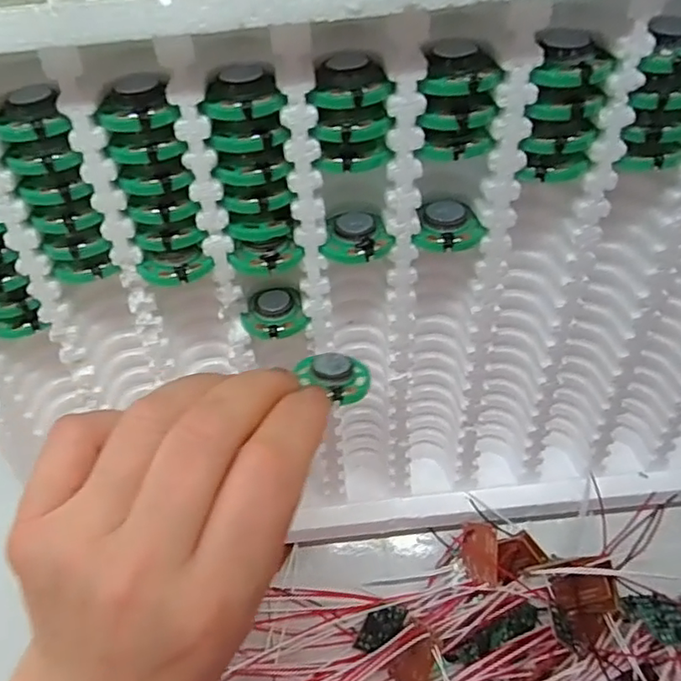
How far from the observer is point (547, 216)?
226 millimetres

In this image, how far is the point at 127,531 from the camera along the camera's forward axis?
0.157m

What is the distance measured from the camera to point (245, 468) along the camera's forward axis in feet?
0.525

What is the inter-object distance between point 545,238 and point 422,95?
85 mm

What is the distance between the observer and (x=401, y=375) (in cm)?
25.3

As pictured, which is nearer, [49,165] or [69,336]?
[49,165]

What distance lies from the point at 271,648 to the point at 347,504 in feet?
0.263

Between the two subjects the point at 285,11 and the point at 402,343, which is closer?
the point at 285,11

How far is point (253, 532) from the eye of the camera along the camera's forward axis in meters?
0.156

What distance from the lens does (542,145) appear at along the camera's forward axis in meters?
0.190

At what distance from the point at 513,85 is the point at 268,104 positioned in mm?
74

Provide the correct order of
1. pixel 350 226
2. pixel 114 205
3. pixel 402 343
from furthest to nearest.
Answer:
pixel 402 343 > pixel 350 226 > pixel 114 205

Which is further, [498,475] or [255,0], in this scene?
[498,475]

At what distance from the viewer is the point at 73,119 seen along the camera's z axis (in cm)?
17.0

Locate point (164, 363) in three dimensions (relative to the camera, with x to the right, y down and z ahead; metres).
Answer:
(-0.072, 0.009, 0.235)

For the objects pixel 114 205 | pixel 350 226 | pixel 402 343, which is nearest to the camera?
pixel 114 205

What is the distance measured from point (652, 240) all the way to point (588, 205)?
0.037 m

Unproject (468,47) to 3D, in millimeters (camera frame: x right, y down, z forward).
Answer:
(39, -89, 179)

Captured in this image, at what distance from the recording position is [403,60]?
16.9 cm

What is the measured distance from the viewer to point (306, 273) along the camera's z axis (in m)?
0.215

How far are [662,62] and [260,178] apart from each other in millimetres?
124

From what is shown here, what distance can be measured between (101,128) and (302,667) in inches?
10.34

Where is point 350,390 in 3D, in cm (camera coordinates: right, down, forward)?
(0.3, 1.7, 20.6)
